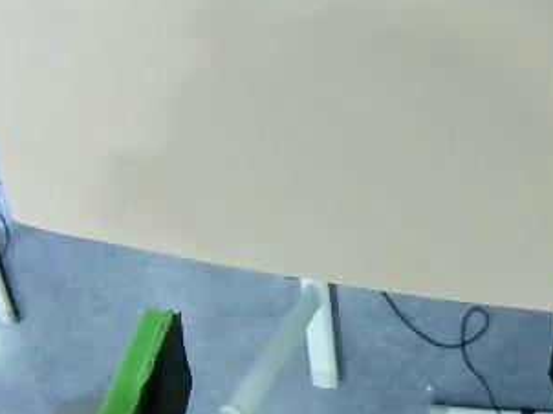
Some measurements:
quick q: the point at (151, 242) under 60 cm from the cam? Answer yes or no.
Yes.
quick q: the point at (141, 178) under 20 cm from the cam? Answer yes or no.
No.
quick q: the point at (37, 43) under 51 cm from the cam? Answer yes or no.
Yes.
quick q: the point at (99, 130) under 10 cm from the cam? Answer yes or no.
No.
